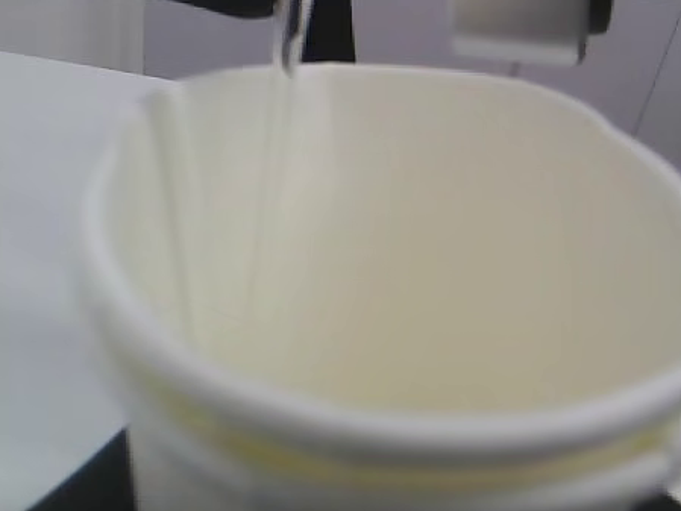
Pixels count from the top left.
viewer distance to the spot at pixel (17, 319): 10 inches
proximity winner the spot at pixel (12, 354) vs the spot at pixel (47, 194): the spot at pixel (12, 354)
farther from camera (the spot at pixel (630, 123) vs the spot at pixel (126, 59)): the spot at pixel (630, 123)
the spot at pixel (38, 244) → the spot at pixel (630, 123) length: 70 inches
sensor-to-spot at pixel (38, 244) distance: 12 inches
the spot at pixel (153, 14) z-depth: 61 inches
